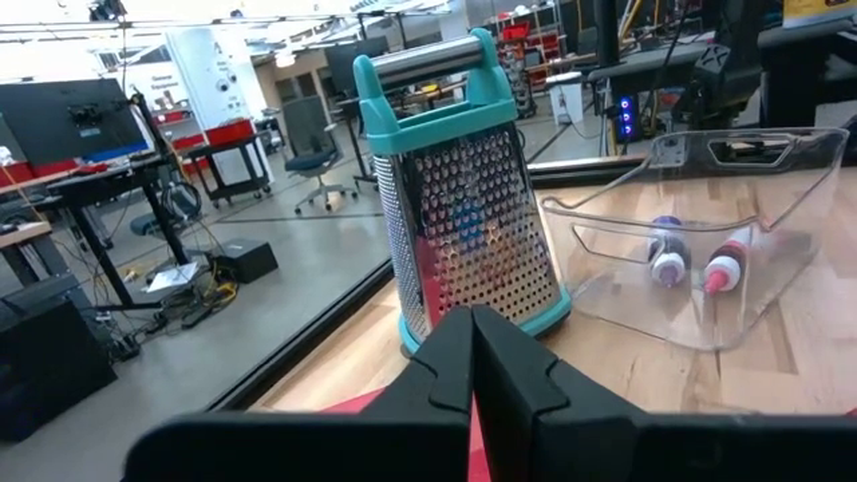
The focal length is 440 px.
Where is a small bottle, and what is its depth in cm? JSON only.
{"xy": [725, 269], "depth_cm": 36.3}
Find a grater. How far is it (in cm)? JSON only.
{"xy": [469, 243], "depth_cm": 33.3}
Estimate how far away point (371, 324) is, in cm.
46.4
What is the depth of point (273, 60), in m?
5.058
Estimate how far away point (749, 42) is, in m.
0.545
